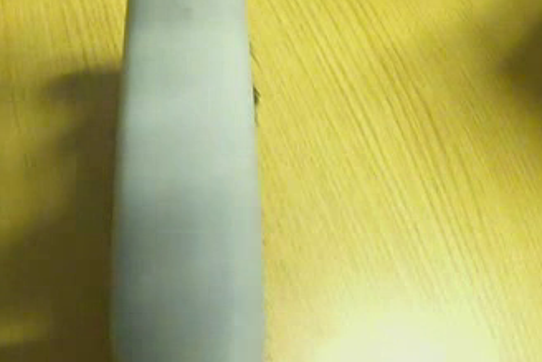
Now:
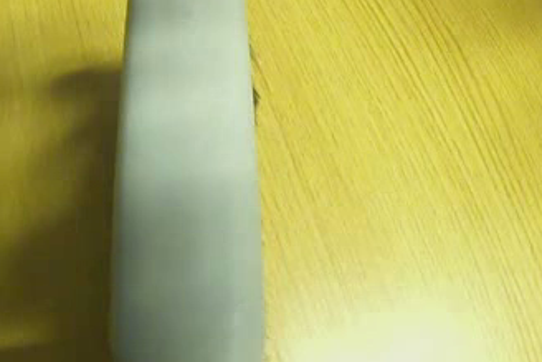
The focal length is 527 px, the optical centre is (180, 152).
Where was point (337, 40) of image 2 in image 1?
[307, 87]
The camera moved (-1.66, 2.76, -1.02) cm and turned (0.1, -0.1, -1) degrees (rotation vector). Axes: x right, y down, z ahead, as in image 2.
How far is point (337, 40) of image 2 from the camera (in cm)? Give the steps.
Match in image 1: (307, 87)
Lens distortion: too large to triangulate
Depth by eye: about 22.5 cm
